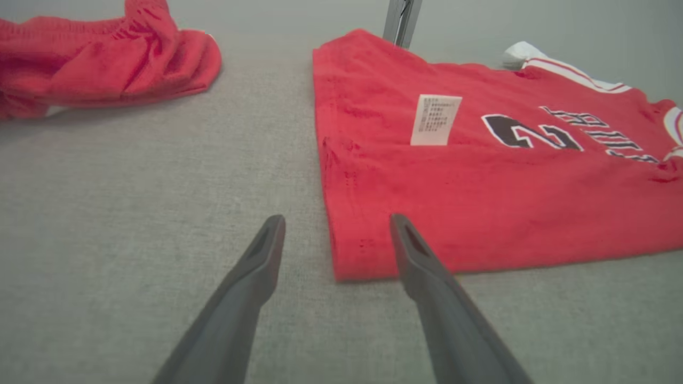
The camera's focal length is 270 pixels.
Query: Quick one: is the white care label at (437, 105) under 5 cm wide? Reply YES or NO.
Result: YES
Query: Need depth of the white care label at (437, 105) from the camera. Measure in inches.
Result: 6.1 in
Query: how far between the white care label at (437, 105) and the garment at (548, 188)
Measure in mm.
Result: 84 mm
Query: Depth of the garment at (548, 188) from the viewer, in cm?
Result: 15.7 cm
